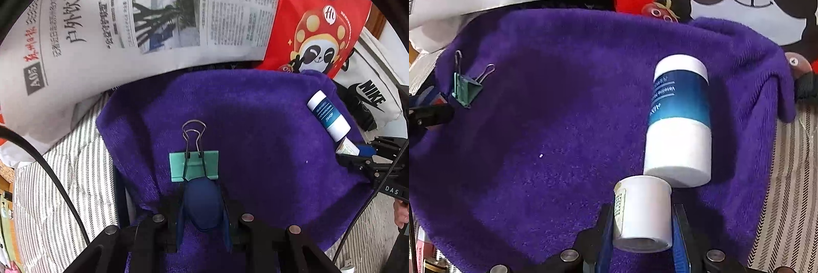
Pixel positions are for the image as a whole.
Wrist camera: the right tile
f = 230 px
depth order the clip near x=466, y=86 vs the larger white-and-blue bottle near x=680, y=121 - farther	the clip
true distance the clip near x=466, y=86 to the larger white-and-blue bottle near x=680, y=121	7.7 inches
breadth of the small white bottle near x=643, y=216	1.0 inches
